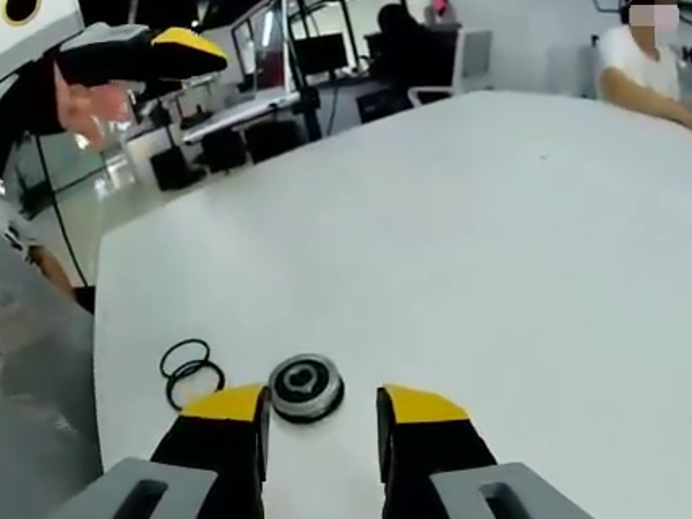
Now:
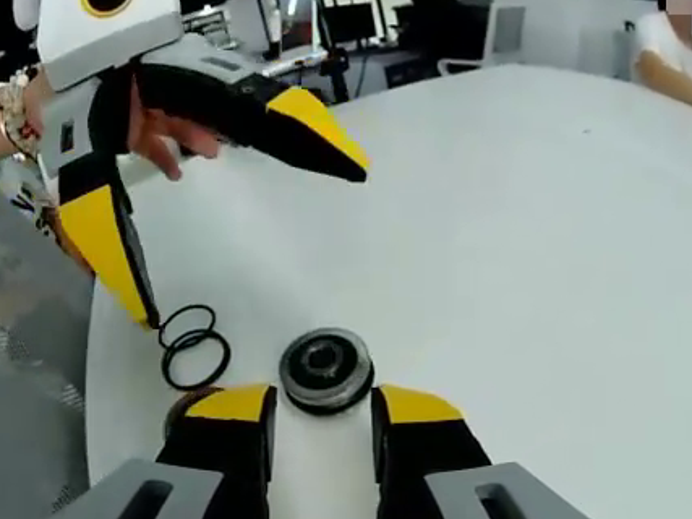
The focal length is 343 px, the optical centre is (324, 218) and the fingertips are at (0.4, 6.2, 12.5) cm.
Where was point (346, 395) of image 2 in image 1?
[321, 406]
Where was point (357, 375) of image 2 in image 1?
[329, 392]
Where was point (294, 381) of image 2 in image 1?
[278, 396]
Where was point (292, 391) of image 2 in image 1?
[277, 404]
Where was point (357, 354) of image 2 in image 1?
[329, 375]
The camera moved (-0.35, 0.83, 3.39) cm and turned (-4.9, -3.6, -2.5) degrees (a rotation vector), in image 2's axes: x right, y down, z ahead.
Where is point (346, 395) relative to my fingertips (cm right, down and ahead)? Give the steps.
In image 1: (321, 406)
Lens distortion: too large to triangulate
Estimated depth ≈ 13.0 cm
Right of the camera ≈ 0.9 cm
Down from the camera ≈ 7.4 cm
From the fingertips = (right, down, depth) − fingertips = (0.9, 7.4, 13.0) − (0.4, 6.2, 12.5) = (0.5, 1.2, 0.5) cm
Between the fingers? maybe
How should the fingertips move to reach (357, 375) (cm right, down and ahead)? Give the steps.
In image 1: (329, 392)
Lens distortion: too large to triangulate
Estimated depth ≈ 13.5 cm
Right of the camera ≈ 1.4 cm
Down from the camera ≈ 6.7 cm
From the fingertips = (right, down, depth) − fingertips = (1.4, 6.7, 13.5) − (0.4, 6.2, 12.5) = (1.0, 0.5, 1.0) cm
Between the fingers? maybe
